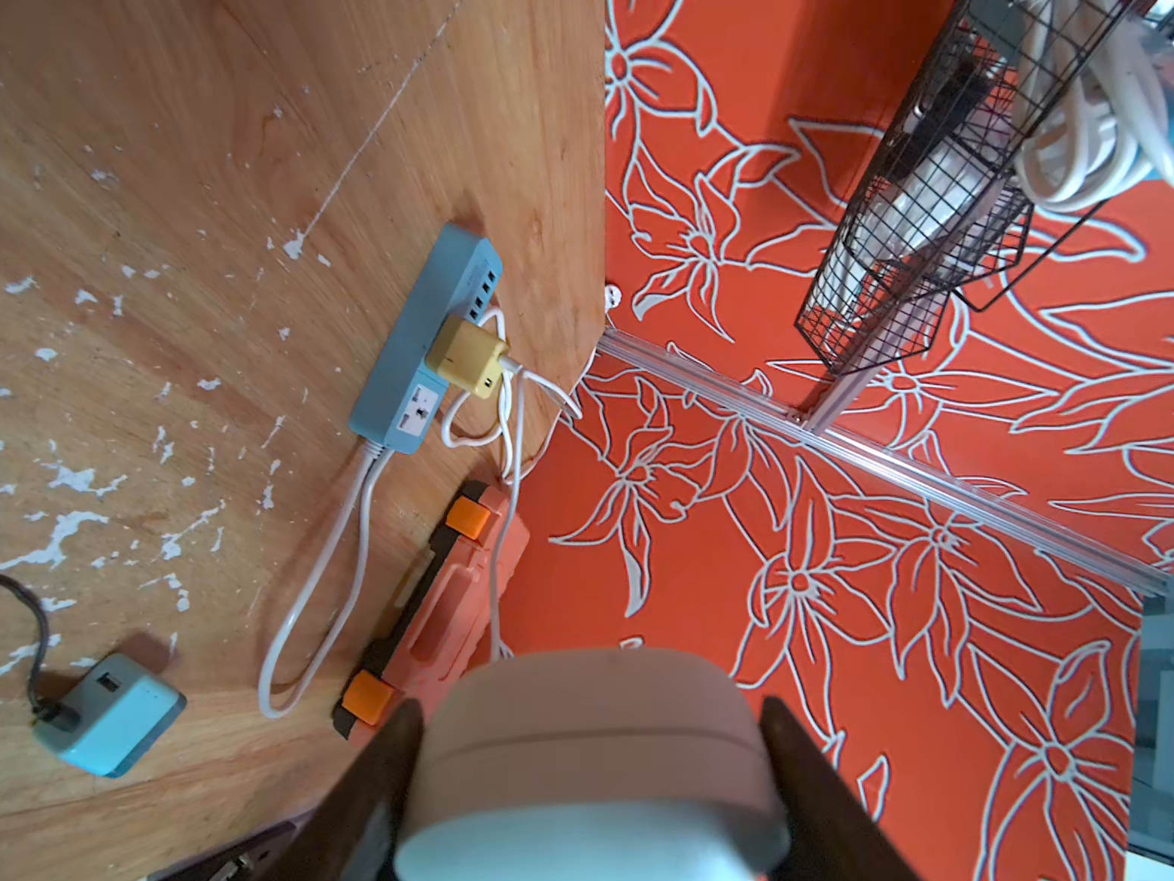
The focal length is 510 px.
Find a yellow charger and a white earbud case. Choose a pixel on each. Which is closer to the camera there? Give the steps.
Yellow charger: at (466, 355), depth ~ 34.9 cm
White earbud case: at (592, 751), depth ~ 6.8 cm
Compare the depths: 6.8 < 34.9
Closer to the camera: white earbud case
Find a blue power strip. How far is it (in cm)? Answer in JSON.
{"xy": [417, 353], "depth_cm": 35.5}
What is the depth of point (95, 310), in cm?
19.2
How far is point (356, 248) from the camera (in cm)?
30.0
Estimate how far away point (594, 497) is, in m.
0.868
